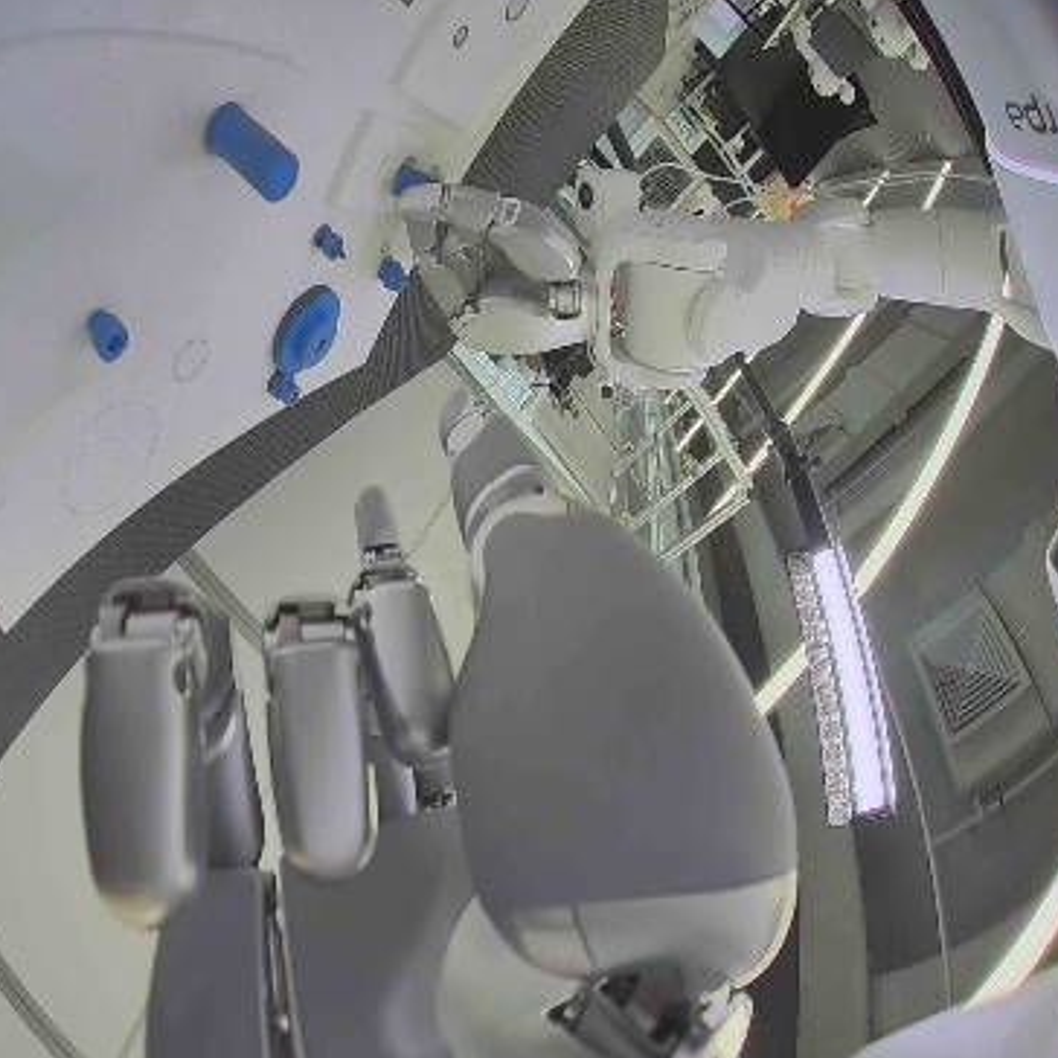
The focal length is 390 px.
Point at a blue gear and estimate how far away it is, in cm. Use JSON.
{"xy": [306, 332], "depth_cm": 25.0}
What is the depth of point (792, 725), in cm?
189.7
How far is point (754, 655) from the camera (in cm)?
231.2
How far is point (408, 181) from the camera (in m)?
0.214
